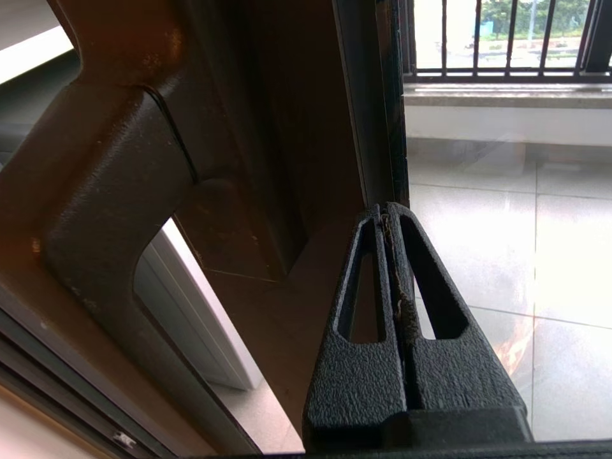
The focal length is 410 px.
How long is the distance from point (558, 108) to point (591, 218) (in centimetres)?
45.2

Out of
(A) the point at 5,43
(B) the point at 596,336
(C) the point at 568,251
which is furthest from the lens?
(C) the point at 568,251

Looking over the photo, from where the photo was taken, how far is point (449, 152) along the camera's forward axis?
1815mm

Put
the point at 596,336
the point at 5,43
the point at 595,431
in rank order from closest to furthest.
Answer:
the point at 5,43, the point at 595,431, the point at 596,336

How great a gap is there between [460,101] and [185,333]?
1.37 m

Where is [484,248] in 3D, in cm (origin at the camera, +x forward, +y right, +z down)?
(138.0, 62.7, 6.9)

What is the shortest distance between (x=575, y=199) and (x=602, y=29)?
0.62 meters

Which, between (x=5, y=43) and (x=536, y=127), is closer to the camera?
(x=5, y=43)

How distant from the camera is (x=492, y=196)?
5.104ft

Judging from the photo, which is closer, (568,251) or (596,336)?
(596,336)

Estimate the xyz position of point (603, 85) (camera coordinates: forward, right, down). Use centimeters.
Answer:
(142.8, 112.0, -54.7)

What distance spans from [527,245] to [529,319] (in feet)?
1.01

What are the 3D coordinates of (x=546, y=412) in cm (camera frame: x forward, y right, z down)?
(96.1, 60.1, 46.1)

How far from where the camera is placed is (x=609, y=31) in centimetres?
137.0

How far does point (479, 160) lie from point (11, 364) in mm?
1702

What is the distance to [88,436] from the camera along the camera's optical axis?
685 mm

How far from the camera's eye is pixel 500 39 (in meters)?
1.54

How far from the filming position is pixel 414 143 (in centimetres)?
187.0

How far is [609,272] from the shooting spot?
1.19 m

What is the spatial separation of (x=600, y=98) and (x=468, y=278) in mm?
849

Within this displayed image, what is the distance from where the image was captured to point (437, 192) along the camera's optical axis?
1652 millimetres

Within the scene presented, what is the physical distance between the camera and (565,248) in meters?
1.29

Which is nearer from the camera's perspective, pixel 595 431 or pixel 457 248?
pixel 595 431
